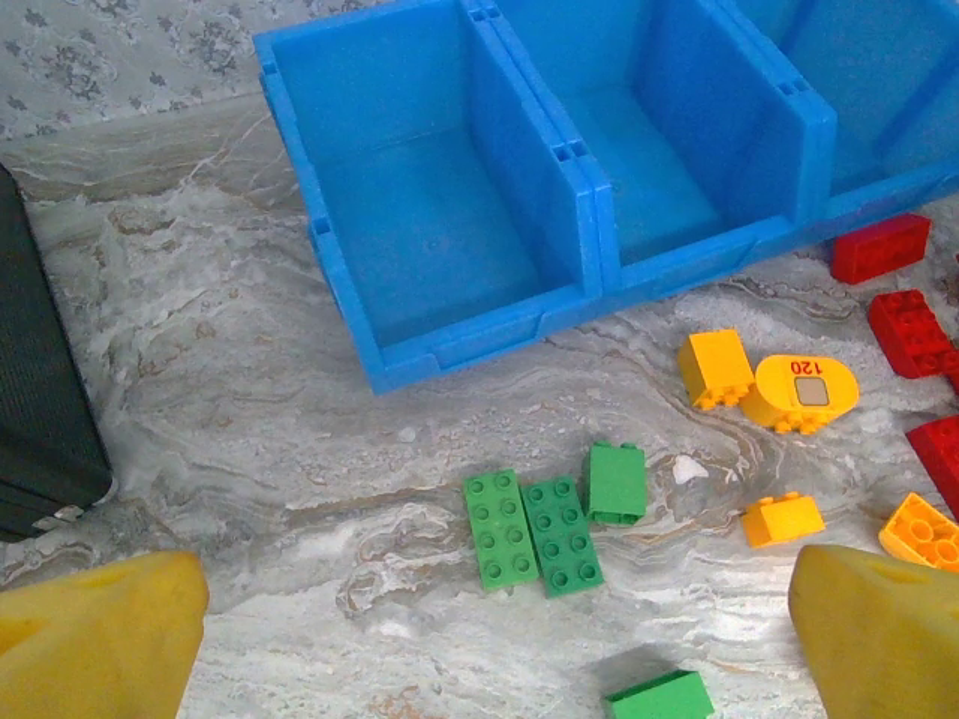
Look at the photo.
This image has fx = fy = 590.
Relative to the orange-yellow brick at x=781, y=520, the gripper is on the left.
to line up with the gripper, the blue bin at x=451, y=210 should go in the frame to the right.
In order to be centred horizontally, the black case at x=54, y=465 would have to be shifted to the right.
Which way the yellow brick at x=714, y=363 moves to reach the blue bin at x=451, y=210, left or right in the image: left.
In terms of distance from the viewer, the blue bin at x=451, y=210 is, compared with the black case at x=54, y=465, farther.
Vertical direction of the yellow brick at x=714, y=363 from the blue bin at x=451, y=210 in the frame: down
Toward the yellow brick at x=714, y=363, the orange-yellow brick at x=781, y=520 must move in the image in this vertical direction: up.
